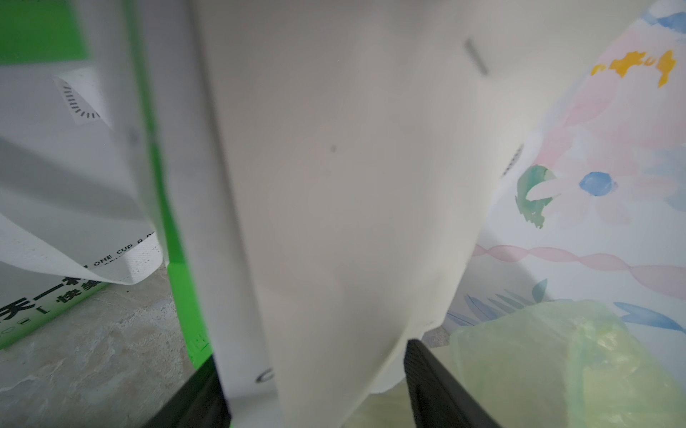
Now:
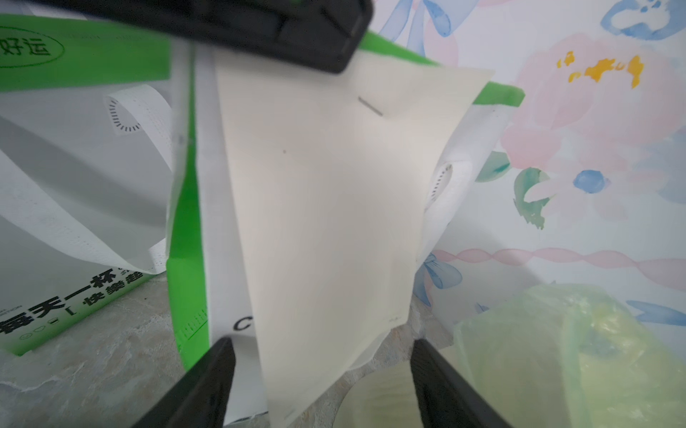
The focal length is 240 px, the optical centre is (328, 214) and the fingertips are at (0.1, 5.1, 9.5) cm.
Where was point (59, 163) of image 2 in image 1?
[5, 158]
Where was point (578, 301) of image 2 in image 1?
[583, 324]
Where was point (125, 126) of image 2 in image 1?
[86, 112]
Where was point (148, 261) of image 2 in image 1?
[123, 269]
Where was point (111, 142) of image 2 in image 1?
[70, 131]
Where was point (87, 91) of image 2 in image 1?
[30, 70]
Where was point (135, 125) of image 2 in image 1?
[95, 113]
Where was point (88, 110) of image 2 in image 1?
[36, 93]
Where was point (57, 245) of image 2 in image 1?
[8, 261]
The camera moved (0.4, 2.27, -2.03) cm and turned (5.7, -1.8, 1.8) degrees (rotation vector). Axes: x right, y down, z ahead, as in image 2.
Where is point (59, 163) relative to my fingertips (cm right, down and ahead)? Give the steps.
Same point in image 1: (5, 158)
Lens distortion: small
Corrected for the turn = (5, 158) rotated by (-5.7, 1.8, -1.8) degrees = (29, 194)
Shift in y = 194 - 163 = 31 px
Pixels from centre = 194 - 214 = -20 px
Depth = (focal length * move down - pixels from centre * move ahead) / shift = (240 * 2.27 - (-20) * (-2.03)) / 31 = (544.8 - 40.6) / 31 = 504.2 / 31 = 16.3 cm
Right of the camera ~ -18.3 cm
Down from the camera ~ -3.3 cm
From the fingertips = (right, down, depth) - fingertips = (-18.3, -3.3, 16.3) - (0.1, 5.1, 9.5) = (-18.4, -8.4, 6.8) cm
Between the fingers? no
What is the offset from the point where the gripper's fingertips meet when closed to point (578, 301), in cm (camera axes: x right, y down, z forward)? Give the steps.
Same point in image 1: (583, 324)
Lens distortion: small
Corrected for the turn = (583, 324) rotated by (-5.7, 1.8, -1.8) degrees = (618, 350)
Shift in y = 350 - 301 = 49 px
Pixels from centre = 350 - 214 = 136 px
Depth = (focal length * move down - pixels from centre * move ahead) / shift = (240 * 2.27 - 136 * (-2.03)) / 49 = (544.8 - (-276.08)) / 49 = 820.88 / 49 = 16.8 cm
Right of the camera ~ 17.6 cm
Down from the camera ~ 5.7 cm
From the fingertips = (right, down, depth) - fingertips = (17.6, 5.7, 16.8) - (0.1, 5.1, 9.5) = (17.5, 0.6, 7.3) cm
Between the fingers? no
